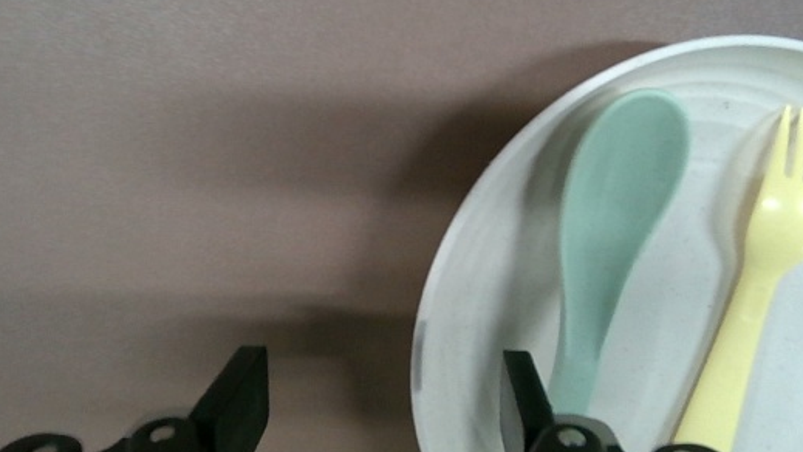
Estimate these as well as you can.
Input: To tow the fork located at column 789, row 223 toward the nearer side edge of the picture, do you pull it left?
Output: No.
Input: From the camera's view, which of left or right makes the statement 'the grey-green spoon located at column 630, row 157 lies to the ___ of the fork located at column 789, row 223' untrue?
Output: Right.
